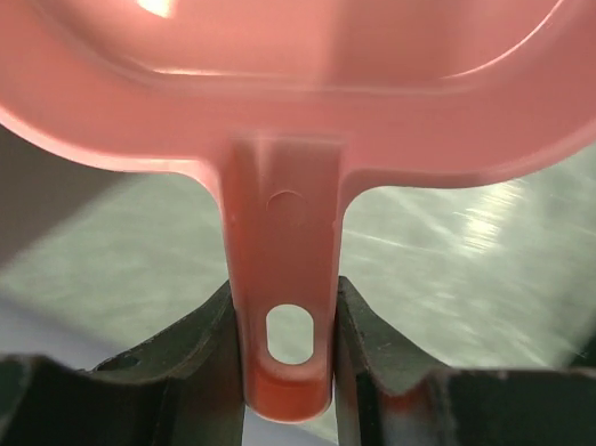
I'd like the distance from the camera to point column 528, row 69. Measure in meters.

Close to 0.101 m.

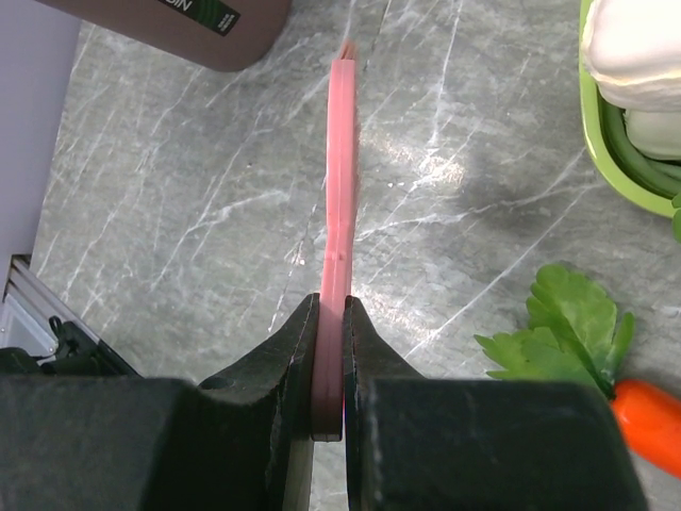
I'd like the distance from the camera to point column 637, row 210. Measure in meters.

Close to 0.292 m.

